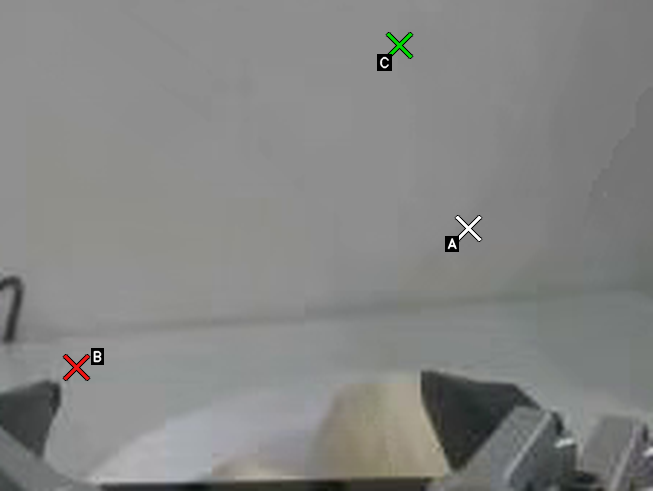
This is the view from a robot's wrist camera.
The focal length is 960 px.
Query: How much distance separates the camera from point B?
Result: around 66.8cm
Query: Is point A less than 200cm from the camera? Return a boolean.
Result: true
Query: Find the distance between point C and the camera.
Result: around 72.6cm
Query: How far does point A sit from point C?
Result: around 15.5cm
